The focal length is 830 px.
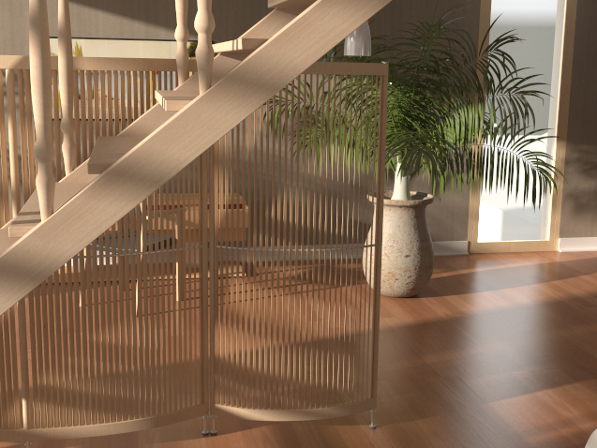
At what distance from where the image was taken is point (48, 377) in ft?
11.1

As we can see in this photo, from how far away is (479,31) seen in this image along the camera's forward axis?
705 centimetres

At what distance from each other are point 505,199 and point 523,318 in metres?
2.11

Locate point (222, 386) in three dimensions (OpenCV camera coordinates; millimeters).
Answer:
(-333, 715, 3660)

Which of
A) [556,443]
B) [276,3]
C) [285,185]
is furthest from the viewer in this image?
[556,443]

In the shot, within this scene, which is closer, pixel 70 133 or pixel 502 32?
pixel 70 133

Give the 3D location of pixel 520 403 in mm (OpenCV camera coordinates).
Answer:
(1103, 891, 4102)

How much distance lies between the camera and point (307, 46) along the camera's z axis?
2.24 m

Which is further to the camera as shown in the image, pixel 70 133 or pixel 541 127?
pixel 541 127

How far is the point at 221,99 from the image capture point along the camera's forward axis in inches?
87.6

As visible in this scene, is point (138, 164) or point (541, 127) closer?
point (138, 164)

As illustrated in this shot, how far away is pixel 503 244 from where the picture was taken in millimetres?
7470

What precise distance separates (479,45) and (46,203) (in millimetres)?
5553

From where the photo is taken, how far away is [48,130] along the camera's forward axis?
7.12 ft

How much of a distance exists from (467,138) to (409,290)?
115cm

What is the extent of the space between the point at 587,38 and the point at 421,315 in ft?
10.8

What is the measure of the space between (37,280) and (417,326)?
3.45 meters

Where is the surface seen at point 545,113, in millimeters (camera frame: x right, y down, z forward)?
(2194, -976, 7332)

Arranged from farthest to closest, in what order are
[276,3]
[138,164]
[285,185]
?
[285,185], [276,3], [138,164]

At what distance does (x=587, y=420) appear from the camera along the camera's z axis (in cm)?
391

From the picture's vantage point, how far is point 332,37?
2.25 metres

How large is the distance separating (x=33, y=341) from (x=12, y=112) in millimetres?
912

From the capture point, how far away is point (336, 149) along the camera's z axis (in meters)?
6.61
